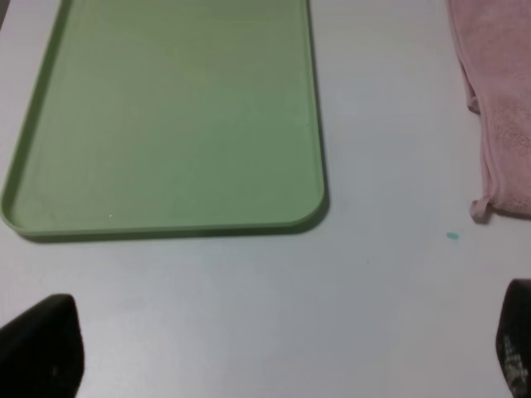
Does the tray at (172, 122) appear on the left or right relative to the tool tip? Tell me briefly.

My answer: left.

